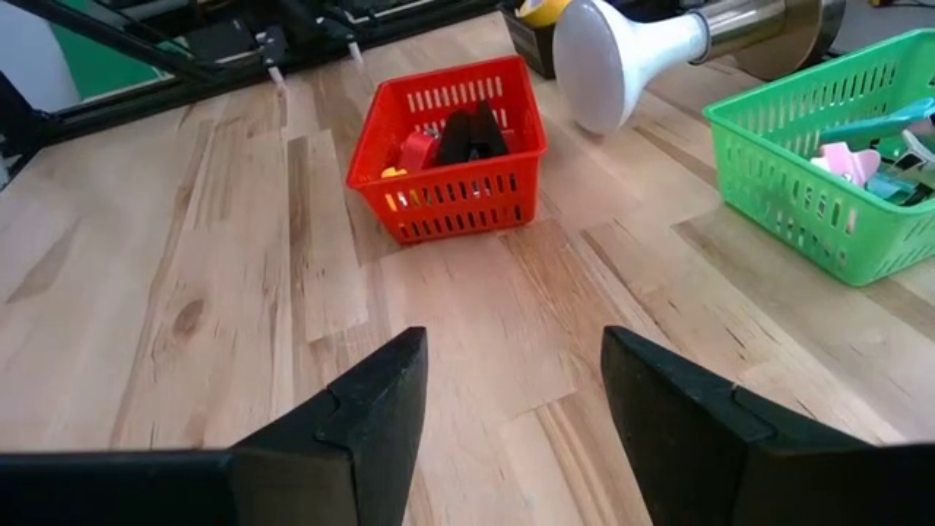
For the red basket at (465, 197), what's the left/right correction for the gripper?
Left by 0.7 inches
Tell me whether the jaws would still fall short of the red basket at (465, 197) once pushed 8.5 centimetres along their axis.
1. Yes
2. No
1.
